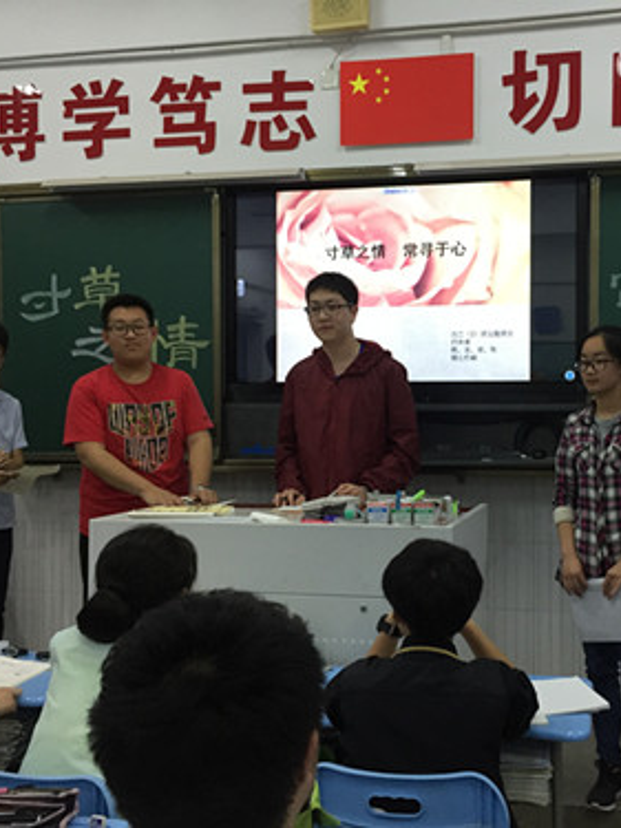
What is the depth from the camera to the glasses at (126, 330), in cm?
330.0
